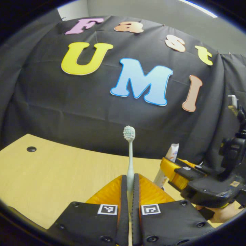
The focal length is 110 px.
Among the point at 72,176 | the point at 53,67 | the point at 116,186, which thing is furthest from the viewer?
the point at 53,67

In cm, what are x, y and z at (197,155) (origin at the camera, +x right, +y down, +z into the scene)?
(76.1, 37.9, 88.7)

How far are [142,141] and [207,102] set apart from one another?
749mm

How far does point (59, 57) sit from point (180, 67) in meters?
1.02

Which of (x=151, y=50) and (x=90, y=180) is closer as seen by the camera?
(x=90, y=180)

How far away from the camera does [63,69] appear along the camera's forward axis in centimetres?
65.3

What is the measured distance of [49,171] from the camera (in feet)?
1.18

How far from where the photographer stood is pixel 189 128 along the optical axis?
82.2 centimetres

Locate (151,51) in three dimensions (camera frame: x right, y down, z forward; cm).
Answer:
(21.9, -68.0, 70.0)

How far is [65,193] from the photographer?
273mm

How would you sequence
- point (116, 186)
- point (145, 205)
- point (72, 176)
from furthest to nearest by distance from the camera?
point (72, 176)
point (116, 186)
point (145, 205)

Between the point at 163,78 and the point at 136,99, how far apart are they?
0.951 feet

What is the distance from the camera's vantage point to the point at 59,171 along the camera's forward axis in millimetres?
390

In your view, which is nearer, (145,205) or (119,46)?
(145,205)

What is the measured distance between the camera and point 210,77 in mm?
753

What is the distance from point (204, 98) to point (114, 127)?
87.2cm

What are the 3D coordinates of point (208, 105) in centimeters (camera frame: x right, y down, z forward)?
(80.5, -19.5, 79.9)

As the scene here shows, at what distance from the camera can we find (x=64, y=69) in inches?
25.83

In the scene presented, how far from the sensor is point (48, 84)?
0.65 m

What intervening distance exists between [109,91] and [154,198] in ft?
2.44

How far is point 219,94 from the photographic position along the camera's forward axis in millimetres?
784

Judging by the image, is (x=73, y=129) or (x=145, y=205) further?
(x=73, y=129)

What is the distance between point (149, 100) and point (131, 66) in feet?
1.07
